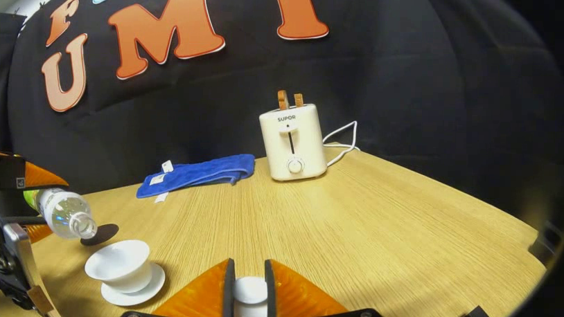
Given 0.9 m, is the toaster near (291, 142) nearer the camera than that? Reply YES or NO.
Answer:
YES
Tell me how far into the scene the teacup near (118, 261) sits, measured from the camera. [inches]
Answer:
around 7 in
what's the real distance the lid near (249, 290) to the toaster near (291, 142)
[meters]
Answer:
around 0.37 m
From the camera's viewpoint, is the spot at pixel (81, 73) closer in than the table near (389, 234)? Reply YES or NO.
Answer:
NO
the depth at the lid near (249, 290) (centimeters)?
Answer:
around 10 cm
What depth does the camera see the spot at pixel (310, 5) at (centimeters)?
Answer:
around 55 cm
